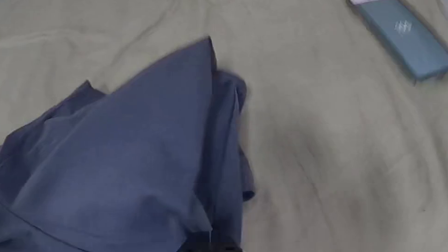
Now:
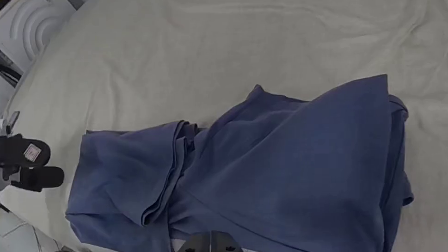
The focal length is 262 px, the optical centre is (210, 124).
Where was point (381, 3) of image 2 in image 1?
[133, 10]
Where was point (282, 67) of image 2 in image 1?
[27, 97]
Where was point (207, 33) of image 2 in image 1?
out of view
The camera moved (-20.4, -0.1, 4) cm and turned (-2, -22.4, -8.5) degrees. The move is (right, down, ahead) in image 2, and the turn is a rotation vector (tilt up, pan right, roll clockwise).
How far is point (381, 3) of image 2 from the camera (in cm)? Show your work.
Same point in image 1: (133, 10)
Lens distortion: too large to triangulate
Depth by eye: about 31.4 cm
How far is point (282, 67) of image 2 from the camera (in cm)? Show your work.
Same point in image 1: (27, 97)
Lens distortion: too large to triangulate
Depth by eye: about 33.2 cm
